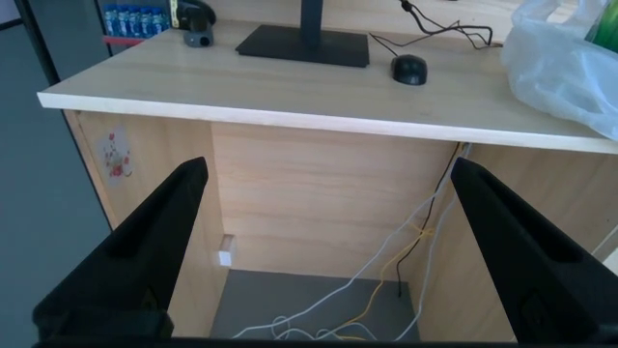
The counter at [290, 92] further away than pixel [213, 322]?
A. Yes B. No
B.
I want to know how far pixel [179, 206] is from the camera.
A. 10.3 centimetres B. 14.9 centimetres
A.
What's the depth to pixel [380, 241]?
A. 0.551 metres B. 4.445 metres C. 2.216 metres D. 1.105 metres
D.
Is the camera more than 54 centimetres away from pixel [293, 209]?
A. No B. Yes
B.
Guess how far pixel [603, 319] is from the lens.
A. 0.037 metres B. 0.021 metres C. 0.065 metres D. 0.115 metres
C.
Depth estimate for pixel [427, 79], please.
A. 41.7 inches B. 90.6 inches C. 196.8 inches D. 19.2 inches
D.
